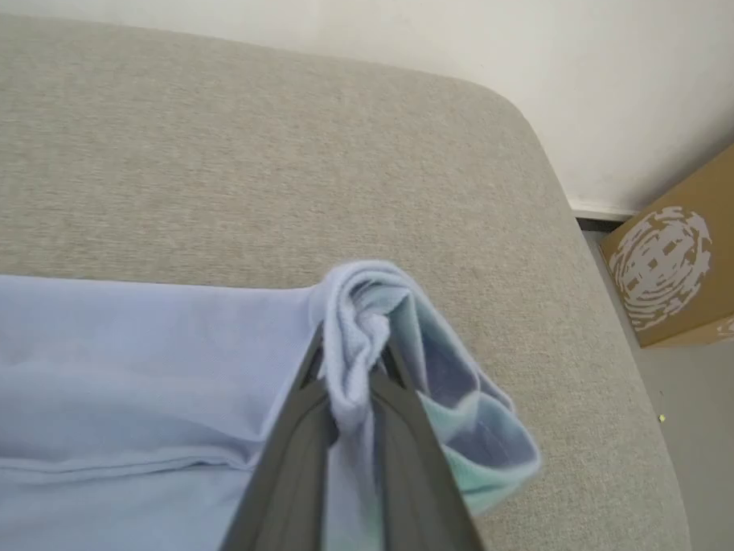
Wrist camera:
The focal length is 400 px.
Query: closest to cam between point 338,135 and point 301,217?
Result: point 301,217
Query: What is the distance between the camera and point 1,145?
Result: approx. 0.225 m
Query: depth of point 163,176
Result: approx. 0.244 m
Query: From where this photo was taken, how far away is point 479,173?
Result: approx. 0.340 m
Query: Does point 504,71 appear closer to the camera than point 170,476 in this picture?
Result: no
